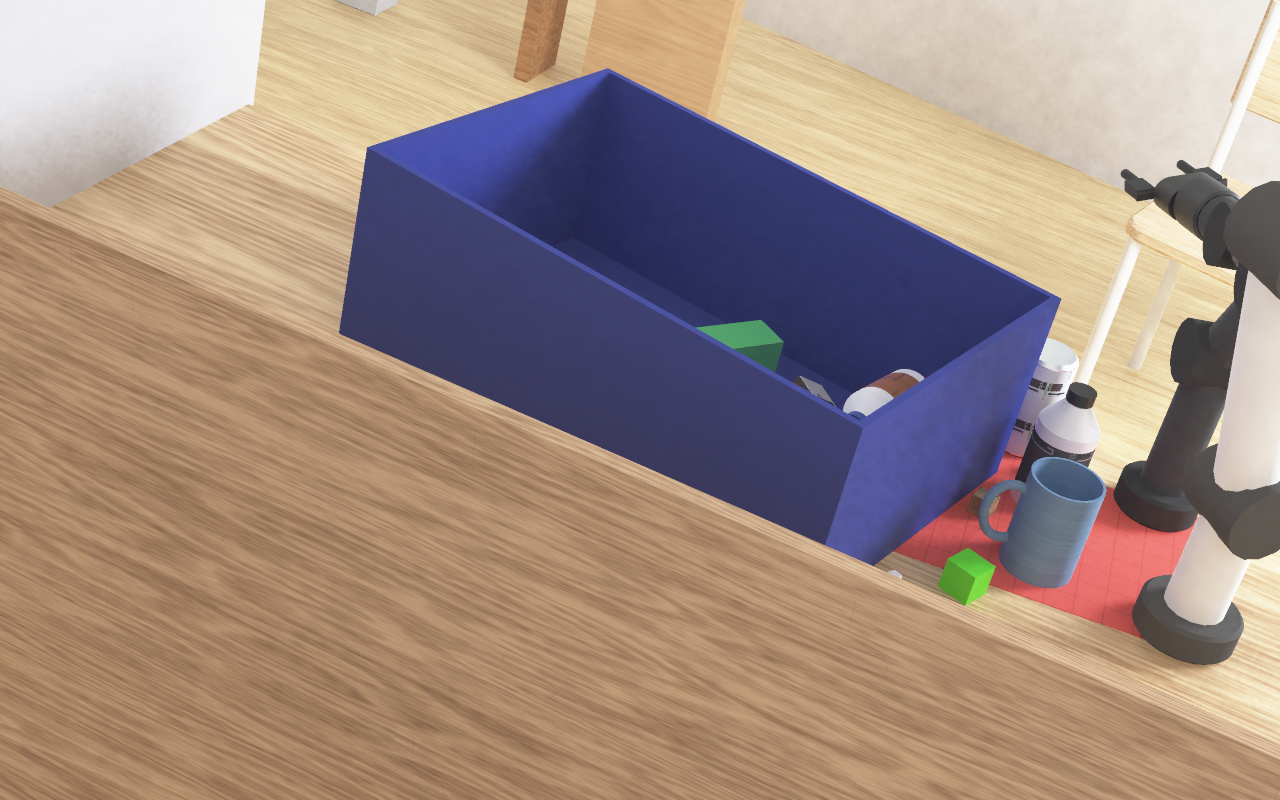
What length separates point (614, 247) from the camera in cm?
235.9

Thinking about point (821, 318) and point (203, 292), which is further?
point (821, 318)

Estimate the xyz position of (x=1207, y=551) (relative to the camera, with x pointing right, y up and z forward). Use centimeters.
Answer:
(53.9, -14.4, 189.0)

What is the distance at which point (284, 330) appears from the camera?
1.688 metres

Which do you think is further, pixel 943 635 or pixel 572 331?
pixel 572 331

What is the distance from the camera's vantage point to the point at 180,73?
2341 mm

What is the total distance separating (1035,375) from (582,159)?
0.585 metres

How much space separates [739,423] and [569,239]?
62.9cm

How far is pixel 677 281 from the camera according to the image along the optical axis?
2318 mm

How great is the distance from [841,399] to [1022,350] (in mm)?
258

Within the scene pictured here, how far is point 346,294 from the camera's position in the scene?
2081 millimetres

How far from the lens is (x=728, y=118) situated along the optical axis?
480.7 cm

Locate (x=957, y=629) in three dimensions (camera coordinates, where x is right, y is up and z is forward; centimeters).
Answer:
(24.5, -17.7, 153.8)

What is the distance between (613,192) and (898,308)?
388mm

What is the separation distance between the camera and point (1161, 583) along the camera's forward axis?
1972 mm

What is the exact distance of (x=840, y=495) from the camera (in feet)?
5.834

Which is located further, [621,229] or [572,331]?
[621,229]

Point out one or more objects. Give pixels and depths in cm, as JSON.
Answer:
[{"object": "mug", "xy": [1047, 521], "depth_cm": 194.7}]
